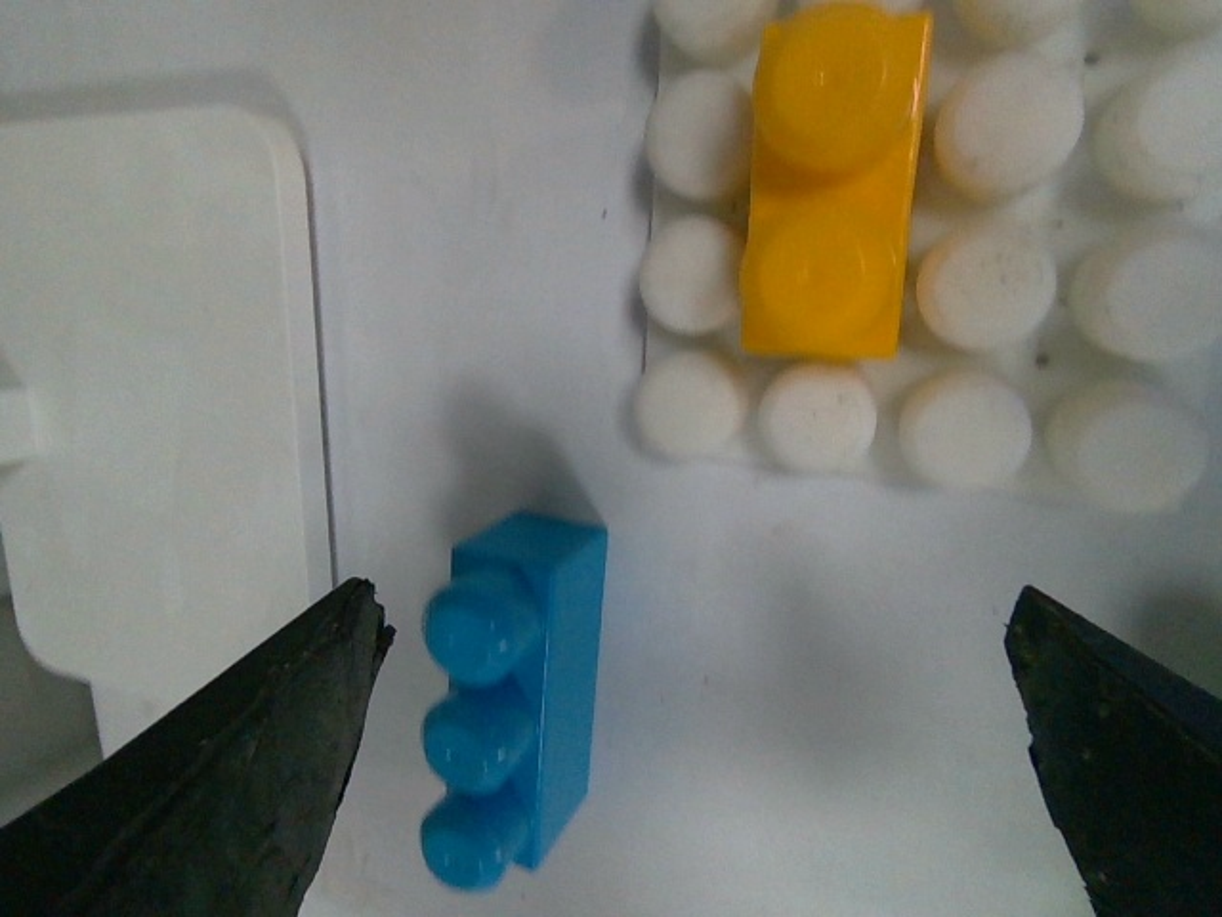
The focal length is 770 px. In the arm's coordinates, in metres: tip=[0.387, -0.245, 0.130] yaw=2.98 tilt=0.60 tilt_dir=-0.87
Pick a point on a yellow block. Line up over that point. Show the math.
Yellow block: at (842, 65)
Going straight down, the gripper lands at: (841, 486)
Offset right in the picture ≈ 0.007 m
Offset up in the picture ≈ 0.081 m
Picture right, in the arm's axes = (cos(yaw), sin(yaw)) = (cos(2.98), sin(2.98)) = (-0.987, 0.161)
Picture up, in the arm's axes = (-sin(yaw), cos(yaw)) = (-0.161, -0.987)
Move = offset right * picture right + offset up * picture up = 0.007 * (-0.987, 0.161) + 0.081 * (-0.161, -0.987) = (-0.020, -0.079) m
New position = tip + move = (0.387, -0.245) + (-0.020, -0.079) = (0.367, -0.324) m
Distance to move = sqrt((-0.020)^2 + (-0.079)^2) = 0.081 m
Lined up before moving (within 0.02 m)? 0.081 >= 0.02, so no
